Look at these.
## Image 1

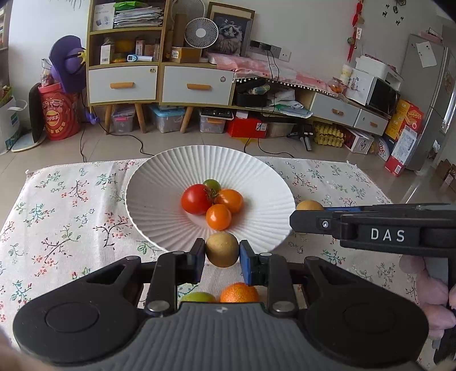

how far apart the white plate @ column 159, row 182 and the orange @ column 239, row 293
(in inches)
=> Looks like 6.8 inches.
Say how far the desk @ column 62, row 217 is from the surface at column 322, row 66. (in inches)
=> Best guess: 66.8 inches.
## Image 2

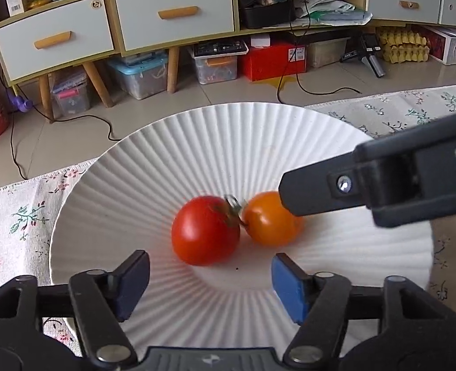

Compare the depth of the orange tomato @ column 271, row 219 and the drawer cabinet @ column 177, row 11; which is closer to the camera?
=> That's the orange tomato.
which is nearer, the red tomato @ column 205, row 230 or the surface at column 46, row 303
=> The surface at column 46, row 303 is nearer.
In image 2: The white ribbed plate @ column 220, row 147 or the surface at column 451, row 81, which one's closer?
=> The white ribbed plate @ column 220, row 147 is in front.
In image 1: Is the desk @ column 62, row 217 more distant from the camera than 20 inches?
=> no
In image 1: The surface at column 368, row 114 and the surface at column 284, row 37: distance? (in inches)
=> Roughly 34.1 inches in a straight line.
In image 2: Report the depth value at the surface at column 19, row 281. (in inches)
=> I'd estimate 3.3 inches.
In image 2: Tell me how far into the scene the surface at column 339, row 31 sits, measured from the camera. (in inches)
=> The surface at column 339, row 31 sits about 42.8 inches away.
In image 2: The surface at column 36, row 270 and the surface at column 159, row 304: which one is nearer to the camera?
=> Closer: the surface at column 159, row 304
